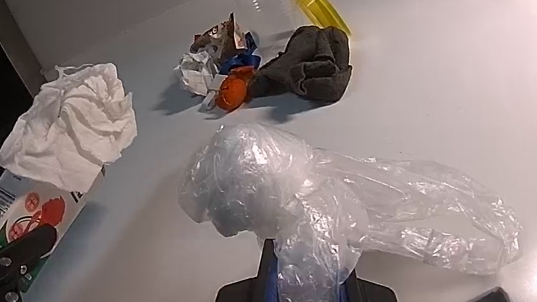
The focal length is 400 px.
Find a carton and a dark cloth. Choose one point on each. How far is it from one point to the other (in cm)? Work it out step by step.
Carton: at (13, 213), depth ≈ 16.7 cm
Dark cloth: at (308, 65), depth ≈ 29.3 cm
Difference in the image plane ≈ 18.7 cm
Depth difference = 29.3 − 16.7 = 12.6 cm
Distance = √(difference in the image plane² + depth difference²) = √(18.7² + 12.6²) = 22.5 cm
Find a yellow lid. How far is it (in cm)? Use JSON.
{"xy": [321, 1], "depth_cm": 35.5}
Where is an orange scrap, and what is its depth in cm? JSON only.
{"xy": [232, 92], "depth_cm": 34.2}
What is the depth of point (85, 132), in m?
0.20
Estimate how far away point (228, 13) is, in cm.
59.7
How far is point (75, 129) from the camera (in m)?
0.19
